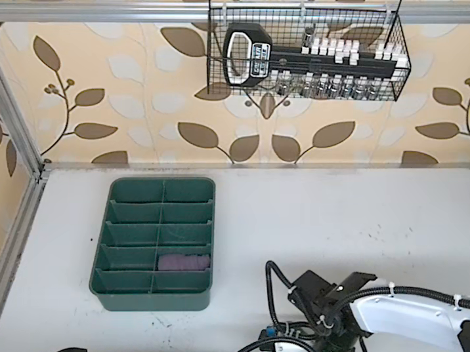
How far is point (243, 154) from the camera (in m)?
1.237
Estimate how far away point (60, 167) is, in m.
1.242
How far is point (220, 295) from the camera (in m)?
0.999
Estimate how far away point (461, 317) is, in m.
0.526
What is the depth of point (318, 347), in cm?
77.0
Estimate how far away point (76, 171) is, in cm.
122.1
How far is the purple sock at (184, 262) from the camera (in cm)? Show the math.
Edge pixels: (157, 262), (211, 262)
True span: about 11.0 cm
Span in the image = 211 - 157 = 54 px
Focal length: about 480 px
Depth = focal length * true span / span in the image = 480 * 11.0 / 54 = 97.8 cm
